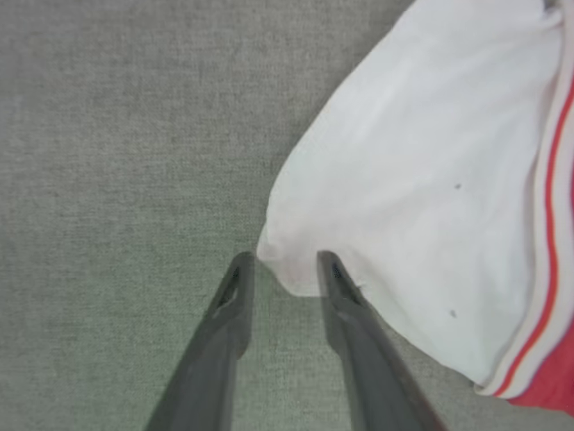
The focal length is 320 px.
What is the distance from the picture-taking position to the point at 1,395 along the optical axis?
0.123 metres

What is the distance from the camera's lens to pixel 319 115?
0.380ft

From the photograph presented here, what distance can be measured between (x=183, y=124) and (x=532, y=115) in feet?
0.441

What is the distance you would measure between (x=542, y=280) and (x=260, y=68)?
0.458 ft

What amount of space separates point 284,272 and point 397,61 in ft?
0.289

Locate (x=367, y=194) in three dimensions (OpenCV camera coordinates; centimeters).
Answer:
(2.9, -0.8, 11.5)

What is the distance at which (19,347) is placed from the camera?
122 mm

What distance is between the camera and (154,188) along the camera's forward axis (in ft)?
0.392

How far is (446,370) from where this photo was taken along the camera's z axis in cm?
13.3

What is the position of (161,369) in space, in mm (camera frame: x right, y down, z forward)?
(-50, 61, 125)

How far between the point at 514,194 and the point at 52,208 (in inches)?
6.99

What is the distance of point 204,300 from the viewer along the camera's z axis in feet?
0.401

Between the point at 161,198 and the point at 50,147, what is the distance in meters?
0.048

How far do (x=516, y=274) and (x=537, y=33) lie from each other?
0.308 feet

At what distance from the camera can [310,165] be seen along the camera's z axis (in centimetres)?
11.3

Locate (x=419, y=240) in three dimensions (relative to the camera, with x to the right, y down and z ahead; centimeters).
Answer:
(5.0, 1.0, 11.8)

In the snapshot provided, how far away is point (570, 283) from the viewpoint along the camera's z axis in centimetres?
12.2

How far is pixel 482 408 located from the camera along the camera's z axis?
0.137 metres
